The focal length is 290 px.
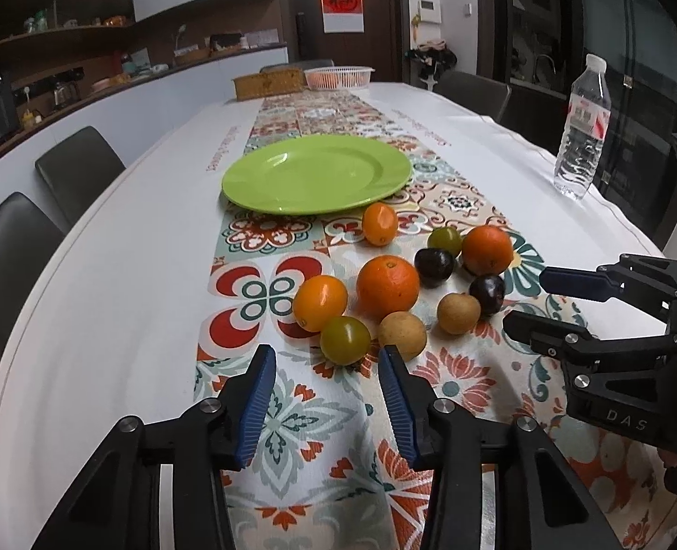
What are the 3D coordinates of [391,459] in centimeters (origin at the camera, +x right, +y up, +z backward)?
(2.7, -9.1, -12.0)

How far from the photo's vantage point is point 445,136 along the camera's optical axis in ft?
1.512

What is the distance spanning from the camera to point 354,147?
0.369m

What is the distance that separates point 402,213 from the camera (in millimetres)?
271

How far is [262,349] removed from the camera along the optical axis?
0.114m

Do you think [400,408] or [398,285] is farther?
[398,285]

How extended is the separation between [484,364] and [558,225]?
22.6 centimetres

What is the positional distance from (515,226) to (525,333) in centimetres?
16.8

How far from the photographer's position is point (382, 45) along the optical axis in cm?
184.5

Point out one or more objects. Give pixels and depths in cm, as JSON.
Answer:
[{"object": "green tomato", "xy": [345, 338], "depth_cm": 15.0}, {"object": "green plate", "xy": [316, 173], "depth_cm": 33.1}]

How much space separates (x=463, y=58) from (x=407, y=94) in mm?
1409

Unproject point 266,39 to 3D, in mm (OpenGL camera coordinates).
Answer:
(-493, 1702, -1514)

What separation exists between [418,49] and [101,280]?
2.441 metres

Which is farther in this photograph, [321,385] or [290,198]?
[290,198]

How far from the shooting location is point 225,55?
4.570 ft

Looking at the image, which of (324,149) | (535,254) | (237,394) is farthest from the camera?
(324,149)

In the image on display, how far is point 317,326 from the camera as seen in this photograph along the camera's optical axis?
160 millimetres

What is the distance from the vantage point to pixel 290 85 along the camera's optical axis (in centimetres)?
87.3
